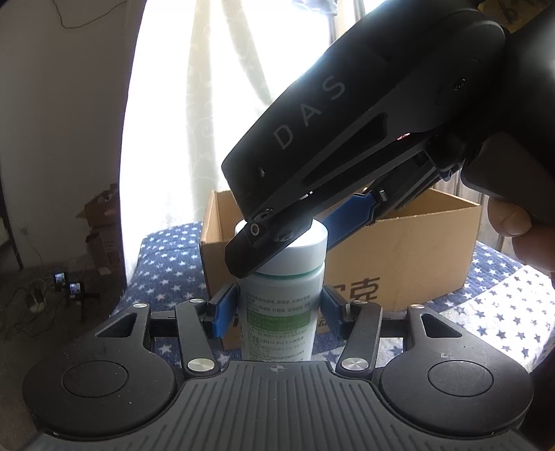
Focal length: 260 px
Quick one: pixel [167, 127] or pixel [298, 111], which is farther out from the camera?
Pixel [167, 127].

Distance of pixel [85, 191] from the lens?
59.7 inches.

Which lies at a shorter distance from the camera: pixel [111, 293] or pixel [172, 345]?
Pixel [172, 345].

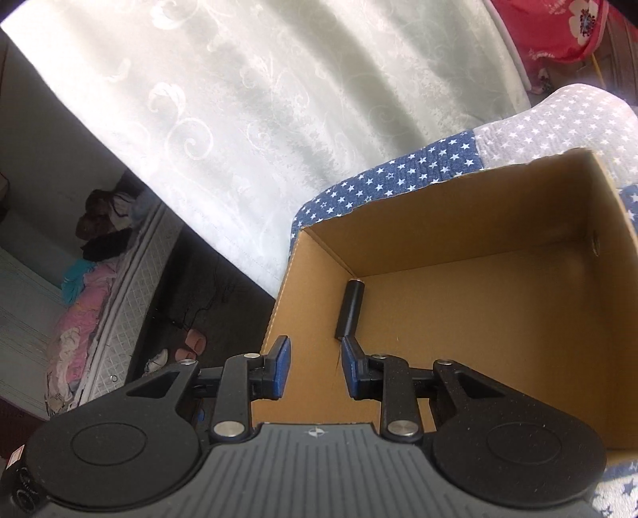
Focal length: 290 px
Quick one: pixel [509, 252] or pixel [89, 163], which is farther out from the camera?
Pixel [89, 163].

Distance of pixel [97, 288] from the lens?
65.3 inches.

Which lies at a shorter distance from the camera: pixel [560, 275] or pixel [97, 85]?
Pixel [560, 275].

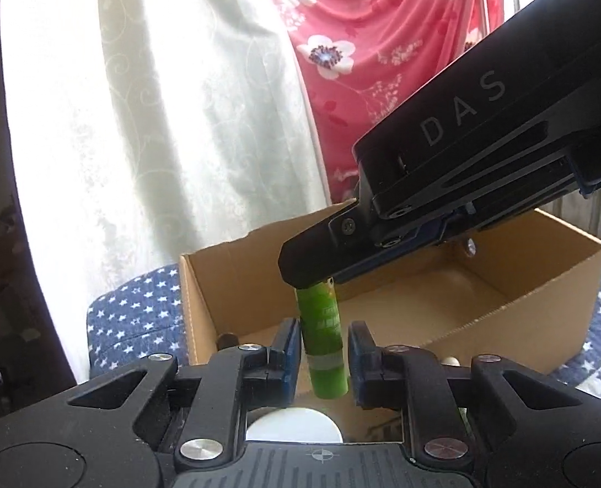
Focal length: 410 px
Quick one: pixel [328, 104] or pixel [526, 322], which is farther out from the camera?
Pixel [328, 104].

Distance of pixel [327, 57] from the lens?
53.5 inches.

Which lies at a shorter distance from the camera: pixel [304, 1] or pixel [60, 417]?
Pixel [60, 417].

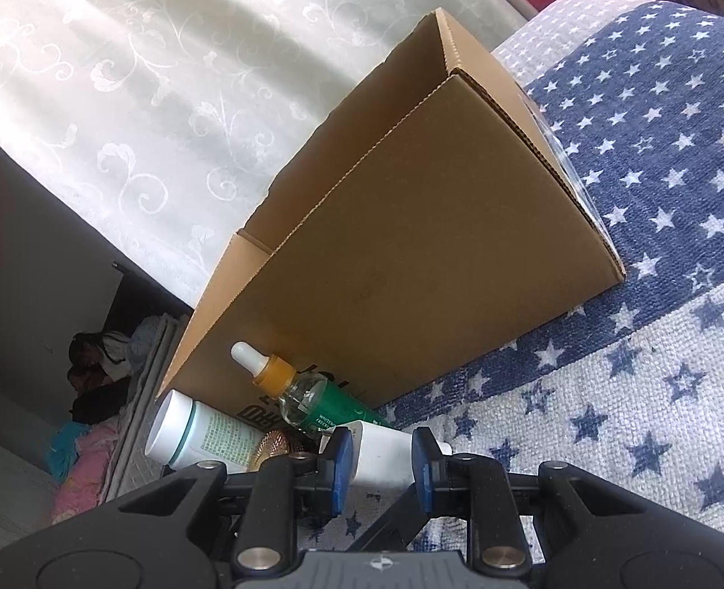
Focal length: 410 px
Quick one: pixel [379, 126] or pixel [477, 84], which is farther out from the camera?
Pixel [379, 126].

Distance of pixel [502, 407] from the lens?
6.3 inches.

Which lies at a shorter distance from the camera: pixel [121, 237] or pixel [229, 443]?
Pixel [229, 443].

